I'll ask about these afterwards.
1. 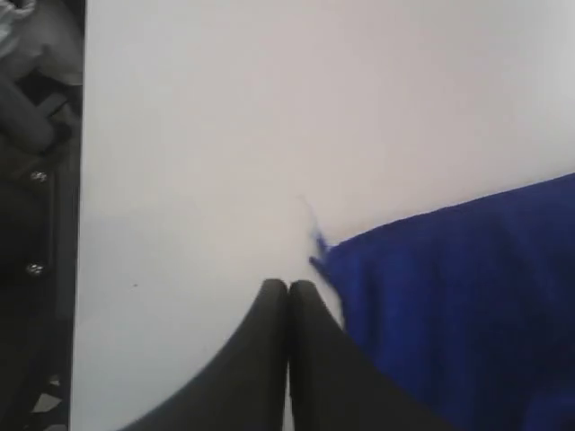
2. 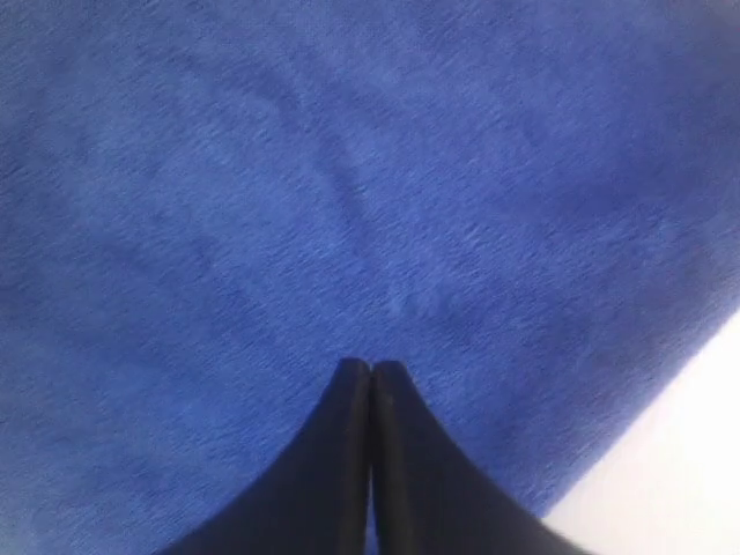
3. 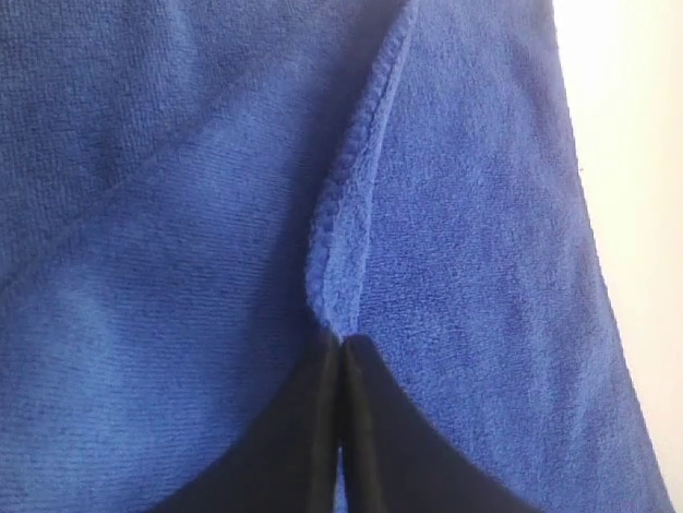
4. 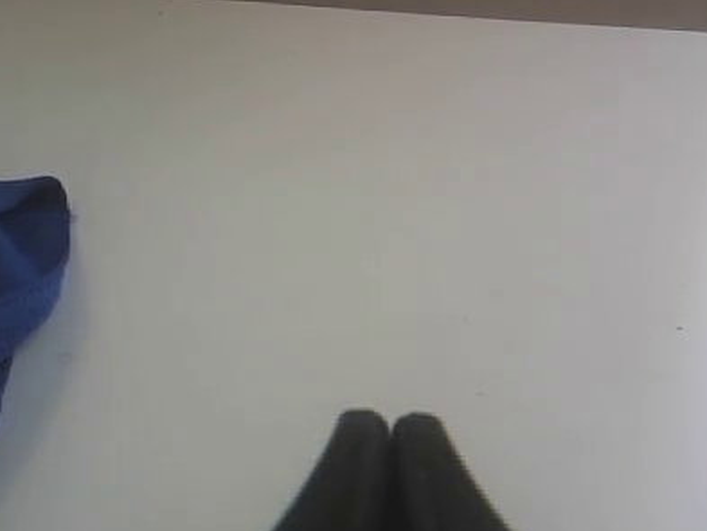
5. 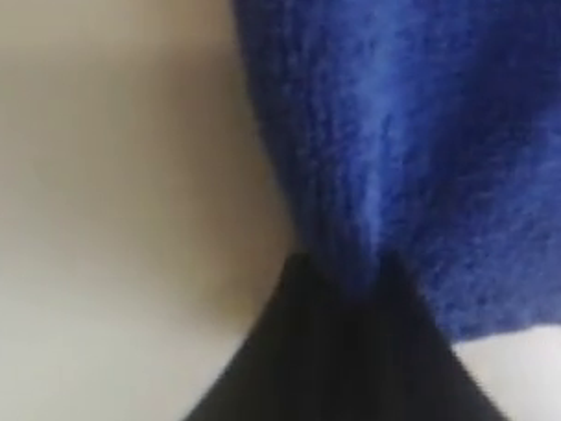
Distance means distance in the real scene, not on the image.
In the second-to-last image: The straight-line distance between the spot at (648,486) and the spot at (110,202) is 12.1 inches.
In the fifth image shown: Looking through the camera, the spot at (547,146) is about 4.6 inches away.
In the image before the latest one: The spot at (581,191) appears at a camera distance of 19.6 inches.
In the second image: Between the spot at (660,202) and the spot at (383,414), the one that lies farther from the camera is the spot at (660,202).
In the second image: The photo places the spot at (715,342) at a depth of 6.8 inches.
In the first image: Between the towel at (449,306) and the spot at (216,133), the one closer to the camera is the towel at (449,306).
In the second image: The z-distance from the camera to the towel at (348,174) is 6.8 inches.
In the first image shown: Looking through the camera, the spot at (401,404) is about 2.6 inches away.
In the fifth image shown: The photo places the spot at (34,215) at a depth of 4.4 inches.
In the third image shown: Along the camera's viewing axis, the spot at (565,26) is 10.9 inches out.
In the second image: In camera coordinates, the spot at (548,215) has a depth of 6.9 inches.
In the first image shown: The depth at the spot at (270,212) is 11.1 inches.
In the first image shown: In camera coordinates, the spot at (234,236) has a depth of 11.1 inches.
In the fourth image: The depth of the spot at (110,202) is 19.0 inches.
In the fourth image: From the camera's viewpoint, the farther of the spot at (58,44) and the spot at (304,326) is the spot at (58,44).
